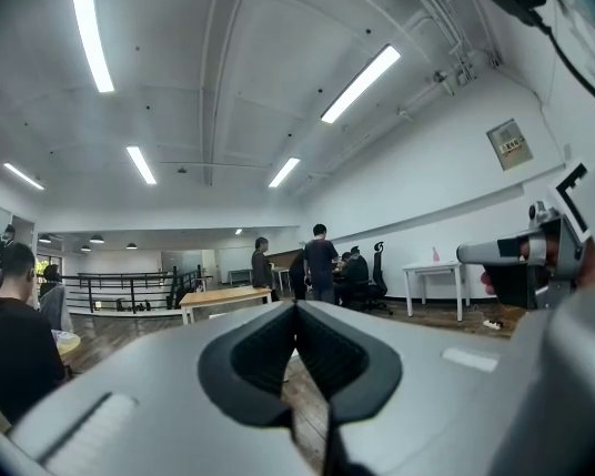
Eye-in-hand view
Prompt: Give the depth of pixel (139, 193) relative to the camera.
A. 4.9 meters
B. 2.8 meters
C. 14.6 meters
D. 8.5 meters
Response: B

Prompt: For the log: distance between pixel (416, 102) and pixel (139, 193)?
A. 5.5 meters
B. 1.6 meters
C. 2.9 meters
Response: A

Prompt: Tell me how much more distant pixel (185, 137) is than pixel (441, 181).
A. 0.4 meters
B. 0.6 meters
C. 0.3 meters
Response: A

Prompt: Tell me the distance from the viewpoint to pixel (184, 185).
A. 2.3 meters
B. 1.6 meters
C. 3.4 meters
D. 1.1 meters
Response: C

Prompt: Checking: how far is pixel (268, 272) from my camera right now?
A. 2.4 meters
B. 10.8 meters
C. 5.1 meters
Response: A

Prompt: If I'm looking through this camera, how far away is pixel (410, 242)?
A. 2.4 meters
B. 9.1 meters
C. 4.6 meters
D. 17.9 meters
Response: A

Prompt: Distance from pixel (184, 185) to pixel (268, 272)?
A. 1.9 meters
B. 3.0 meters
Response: B

